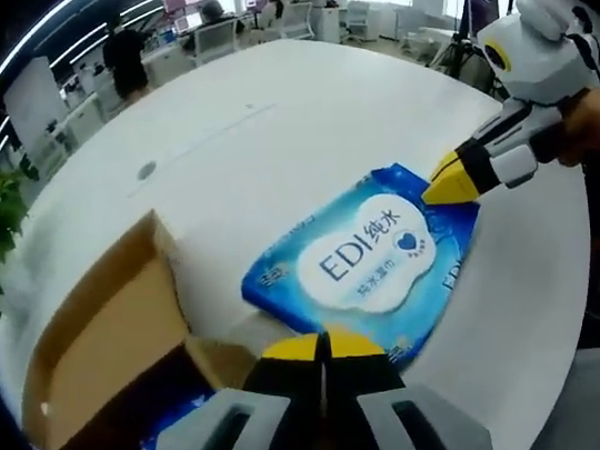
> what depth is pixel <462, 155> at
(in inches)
5.5
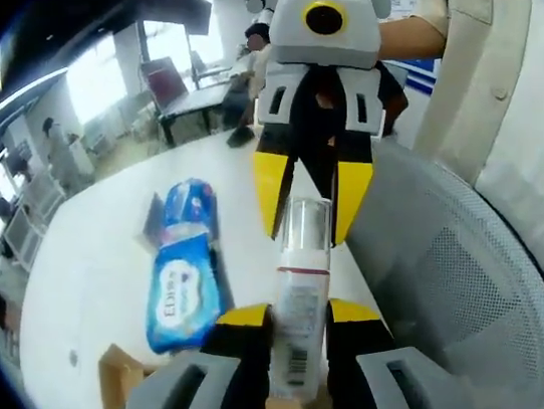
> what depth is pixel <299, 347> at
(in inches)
3.3
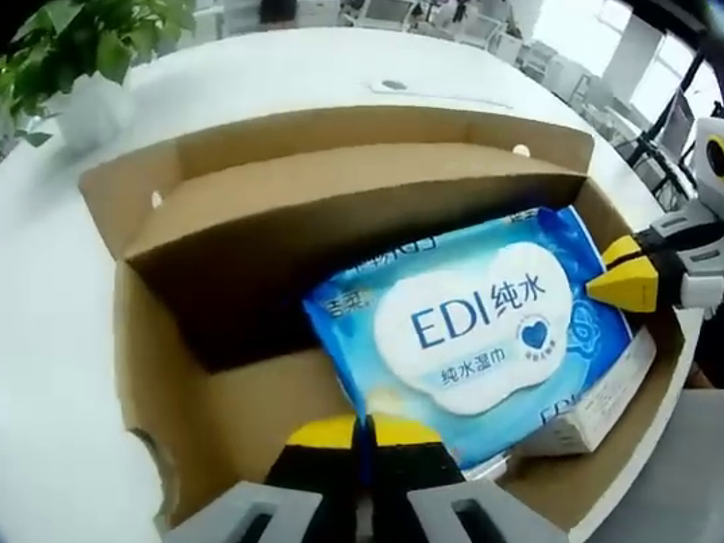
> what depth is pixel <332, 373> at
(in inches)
6.0
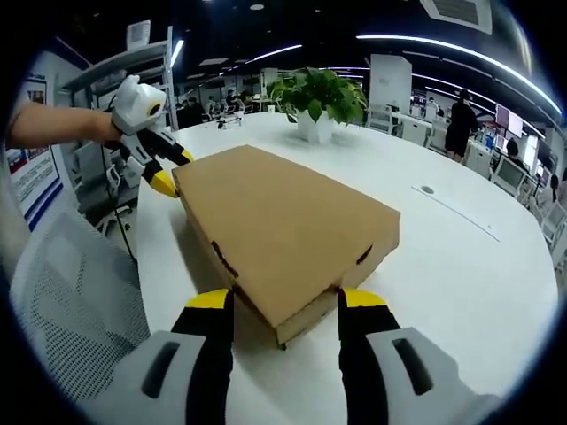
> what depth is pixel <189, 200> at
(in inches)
7.3
